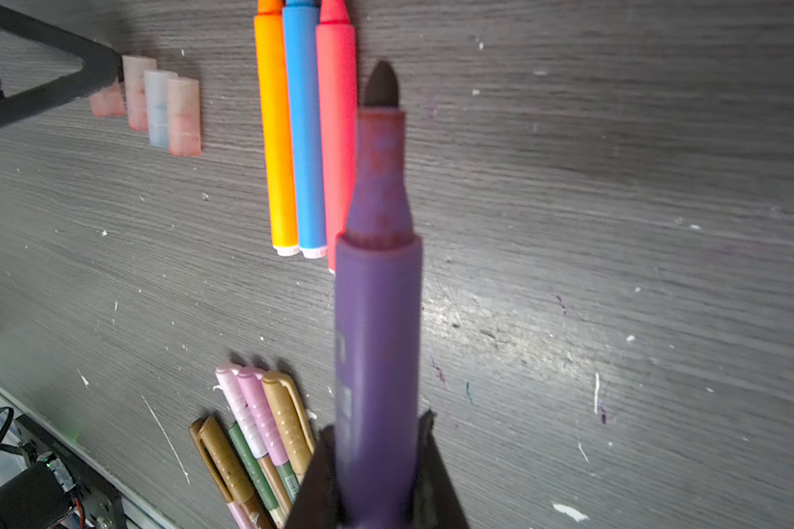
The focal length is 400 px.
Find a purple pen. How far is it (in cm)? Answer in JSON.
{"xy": [377, 244], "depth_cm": 6.9}
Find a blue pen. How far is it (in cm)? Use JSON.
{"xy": [302, 14], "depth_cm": 15.3}
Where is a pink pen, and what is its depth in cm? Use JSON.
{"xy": [251, 374], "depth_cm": 23.4}
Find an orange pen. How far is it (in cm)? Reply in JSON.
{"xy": [266, 22], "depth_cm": 16.0}
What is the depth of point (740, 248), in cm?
11.7
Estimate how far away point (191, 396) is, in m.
0.289
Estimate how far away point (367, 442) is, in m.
0.073
